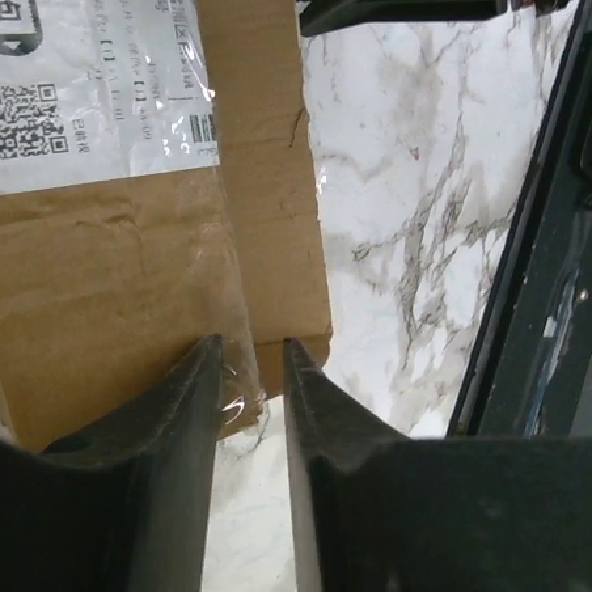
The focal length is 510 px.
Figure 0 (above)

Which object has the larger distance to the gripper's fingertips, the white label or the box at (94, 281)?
white label
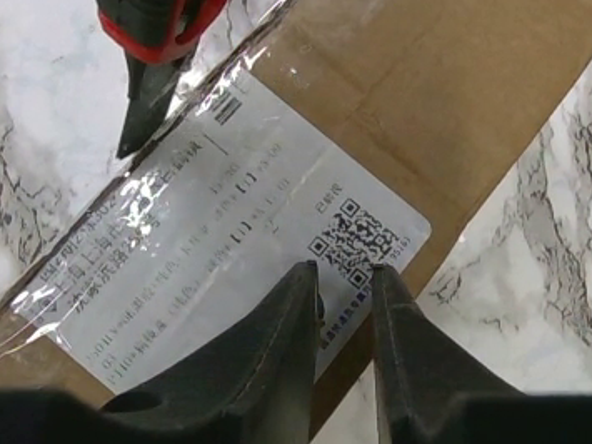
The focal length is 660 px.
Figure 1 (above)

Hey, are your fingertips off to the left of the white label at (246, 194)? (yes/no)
no
